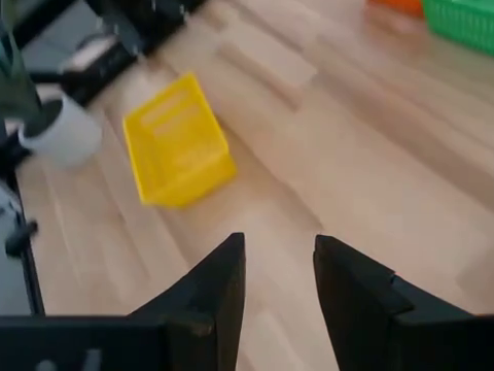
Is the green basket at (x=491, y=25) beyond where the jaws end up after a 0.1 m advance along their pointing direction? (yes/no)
yes
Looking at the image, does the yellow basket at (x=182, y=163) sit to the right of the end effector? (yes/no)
no
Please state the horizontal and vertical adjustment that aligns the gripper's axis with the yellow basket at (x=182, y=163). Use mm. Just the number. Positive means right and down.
(-102, 69)
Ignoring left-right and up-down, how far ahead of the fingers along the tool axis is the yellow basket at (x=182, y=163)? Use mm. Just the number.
329
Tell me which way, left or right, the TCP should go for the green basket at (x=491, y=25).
right
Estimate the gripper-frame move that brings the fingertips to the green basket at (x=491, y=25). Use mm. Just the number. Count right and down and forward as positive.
(210, -89, 242)
